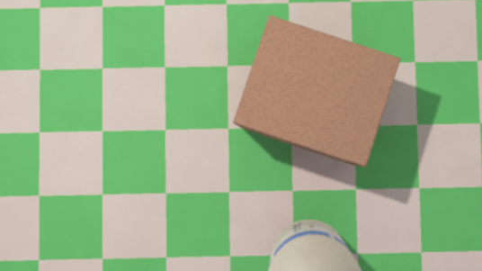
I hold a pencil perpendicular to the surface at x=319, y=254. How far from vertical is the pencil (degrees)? 63 deg
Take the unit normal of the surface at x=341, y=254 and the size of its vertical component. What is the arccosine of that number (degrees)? 63 deg
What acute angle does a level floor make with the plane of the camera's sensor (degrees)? 4 deg
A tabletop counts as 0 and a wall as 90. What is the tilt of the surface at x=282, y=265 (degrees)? 63 deg
